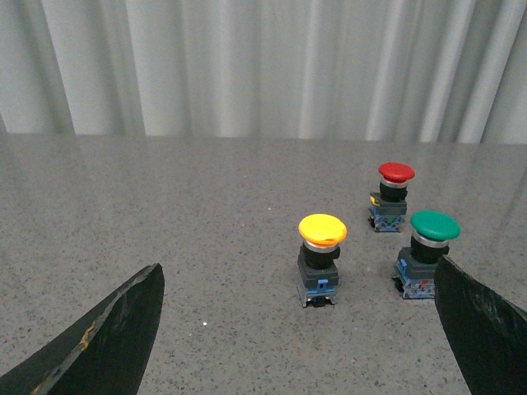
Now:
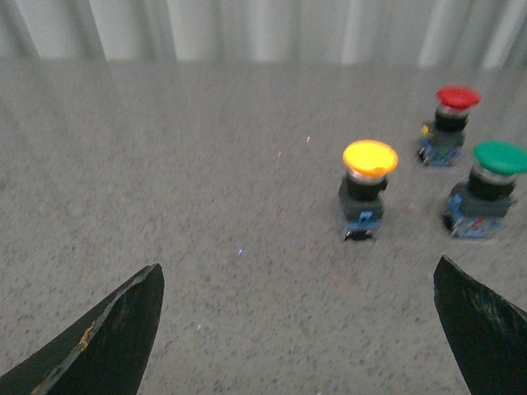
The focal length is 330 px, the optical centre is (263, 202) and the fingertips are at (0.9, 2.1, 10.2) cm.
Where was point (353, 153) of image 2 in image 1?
[307, 226]
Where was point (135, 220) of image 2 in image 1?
[98, 296]
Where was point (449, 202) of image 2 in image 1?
[397, 266]
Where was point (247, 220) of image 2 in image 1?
[212, 292]
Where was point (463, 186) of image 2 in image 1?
[406, 251]
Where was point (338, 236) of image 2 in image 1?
[298, 303]
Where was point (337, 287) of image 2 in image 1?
[299, 355]
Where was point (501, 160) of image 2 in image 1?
[433, 228]
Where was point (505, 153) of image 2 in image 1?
[437, 222]
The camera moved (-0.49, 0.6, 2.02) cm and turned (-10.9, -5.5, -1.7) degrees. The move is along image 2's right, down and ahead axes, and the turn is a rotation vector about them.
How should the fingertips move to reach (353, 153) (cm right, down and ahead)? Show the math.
Same point in image 1: (307, 226)
Lens distortion: small
With the camera's turn undone = (307, 226) rotated by (10.9, 5.5, 1.7) degrees = (340, 165)
Parallax in x = 340 − 353 = -13 px
Pixels from centre = 340 − 263 = 77 px
Depth = (focal length × move right − pixels from centre × move ahead) ÷ parallax = (330 × (-0.49) − 77 × 2.02) ÷ (-13) = (-161.7 − 155.54) ÷ (-13) = -317.24 ÷ (-13) = 24.4 cm
Right of the camera = (x − centre x) × depth ÷ focal length = (353 − 263) × 24.4 ÷ 330 = 6.7 cm
Down from the camera = (y − centre y) × depth ÷ focal length = (153 − 202) × 24.4 ÷ 330 = -3.6 cm
From the fingertips = (right, down, depth) − fingertips = (6.7, -3.6, 24.4) − (0.9, 2.1, 10.2) = (5.8, -5.7, 14.2) cm
Between the fingers? no
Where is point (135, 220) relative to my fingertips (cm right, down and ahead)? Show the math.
Same point in image 1: (98, 296)
Lens distortion: small
With the camera's turn undone = (98, 296) rotated by (10.9, 5.5, 1.7) degrees = (139, 224)
Parallax in x = 139 − 135 = 4 px, too small to triangulate
Estimated depth ≈ 29.6 cm
Right of the camera = (x − centre x) × depth ÷ focal length = (135 − 263) × 29.6 ÷ 330 = -11.5 cm
Down from the camera = (y − centre y) × depth ÷ focal length = (220 − 202) × 29.6 ÷ 330 = 1.6 cm
From the fingertips = (right, down, depth) − fingertips = (-11.5, 1.6, 29.6) − (0.9, 2.1, 10.2) = (-12.4, -0.5, 19.4) cm
Between the fingers? no
